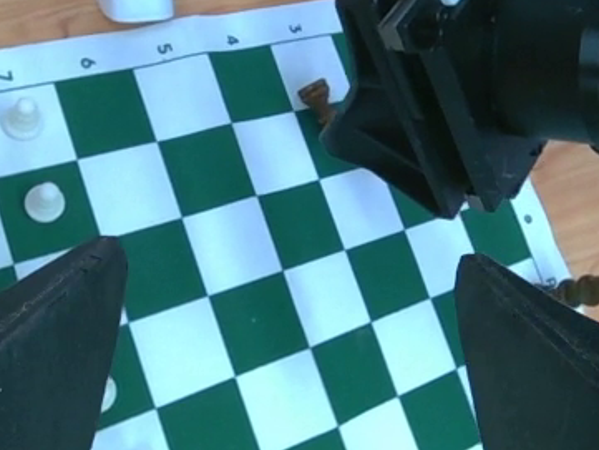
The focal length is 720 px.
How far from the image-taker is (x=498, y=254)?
39.4 centimetres

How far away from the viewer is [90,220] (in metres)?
0.308

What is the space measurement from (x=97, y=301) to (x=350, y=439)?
22.9 cm

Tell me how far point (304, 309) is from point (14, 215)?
5.34 inches

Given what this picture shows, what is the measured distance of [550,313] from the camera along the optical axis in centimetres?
10.6

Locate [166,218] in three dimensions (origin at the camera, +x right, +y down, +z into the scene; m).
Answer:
(-0.060, -0.003, 0.322)

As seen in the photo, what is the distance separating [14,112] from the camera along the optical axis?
296mm

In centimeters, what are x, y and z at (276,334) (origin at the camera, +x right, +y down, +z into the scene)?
(-1.1, 4.9, 33.1)

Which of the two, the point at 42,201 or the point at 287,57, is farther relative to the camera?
the point at 287,57

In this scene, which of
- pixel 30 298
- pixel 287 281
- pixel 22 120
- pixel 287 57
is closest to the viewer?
pixel 30 298

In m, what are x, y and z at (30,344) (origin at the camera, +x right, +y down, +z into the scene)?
(-0.037, 0.016, 0.098)

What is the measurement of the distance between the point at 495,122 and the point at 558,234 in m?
0.204

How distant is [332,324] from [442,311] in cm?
6.3

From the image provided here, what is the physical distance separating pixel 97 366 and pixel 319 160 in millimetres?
240

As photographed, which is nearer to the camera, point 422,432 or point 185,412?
point 185,412

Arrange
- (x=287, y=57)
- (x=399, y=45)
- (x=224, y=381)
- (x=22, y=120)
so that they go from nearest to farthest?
(x=399, y=45) → (x=22, y=120) → (x=224, y=381) → (x=287, y=57)

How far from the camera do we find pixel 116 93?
32.5 cm

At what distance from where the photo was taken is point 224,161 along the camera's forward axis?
1.113 ft

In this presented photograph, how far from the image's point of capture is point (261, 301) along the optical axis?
1.088 ft

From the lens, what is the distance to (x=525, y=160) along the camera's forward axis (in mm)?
255

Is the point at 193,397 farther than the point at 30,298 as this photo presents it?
Yes

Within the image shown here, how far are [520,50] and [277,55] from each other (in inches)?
6.87

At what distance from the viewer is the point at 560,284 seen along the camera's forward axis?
378mm
